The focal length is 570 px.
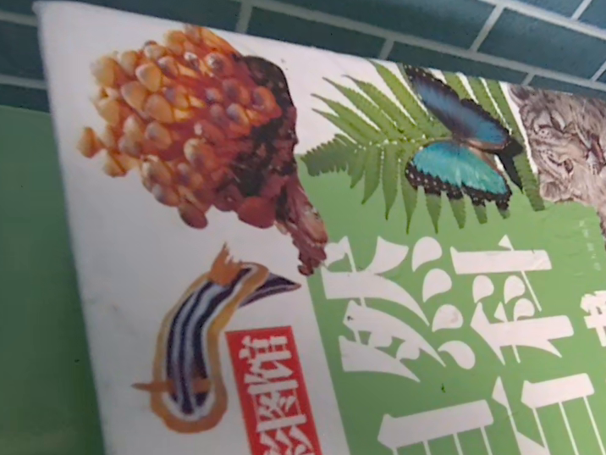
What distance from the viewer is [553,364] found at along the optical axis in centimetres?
13.3

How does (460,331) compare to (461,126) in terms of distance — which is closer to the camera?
(460,331)

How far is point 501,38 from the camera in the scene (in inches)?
16.16

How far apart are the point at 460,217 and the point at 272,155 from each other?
4.9cm

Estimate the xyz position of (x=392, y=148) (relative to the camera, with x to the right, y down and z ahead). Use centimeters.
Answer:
(2.4, -1.8, 15.2)

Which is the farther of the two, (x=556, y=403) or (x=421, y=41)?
(x=421, y=41)

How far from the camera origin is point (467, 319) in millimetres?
132

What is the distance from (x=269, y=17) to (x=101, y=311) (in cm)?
29.8

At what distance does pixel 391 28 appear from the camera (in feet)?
1.28

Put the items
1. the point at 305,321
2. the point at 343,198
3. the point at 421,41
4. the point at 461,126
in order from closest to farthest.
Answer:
the point at 305,321
the point at 343,198
the point at 461,126
the point at 421,41

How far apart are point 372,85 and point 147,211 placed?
70 mm

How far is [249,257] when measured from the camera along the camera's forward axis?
4.71 inches

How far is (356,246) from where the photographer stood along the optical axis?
13.1 centimetres

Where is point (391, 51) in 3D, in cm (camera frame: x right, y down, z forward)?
(6.2, -10.6, 40.8)

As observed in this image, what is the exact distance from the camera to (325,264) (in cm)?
12.5

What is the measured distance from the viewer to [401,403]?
0.371 ft

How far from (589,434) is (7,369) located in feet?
0.48

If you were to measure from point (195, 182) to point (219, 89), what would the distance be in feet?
0.08

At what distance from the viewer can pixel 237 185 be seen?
0.424 feet

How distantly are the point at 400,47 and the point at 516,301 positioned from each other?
294 millimetres

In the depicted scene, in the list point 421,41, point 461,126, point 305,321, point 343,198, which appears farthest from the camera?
point 421,41

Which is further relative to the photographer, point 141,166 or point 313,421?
point 141,166

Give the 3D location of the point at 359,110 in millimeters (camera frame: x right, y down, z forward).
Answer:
(15, -26, 153)
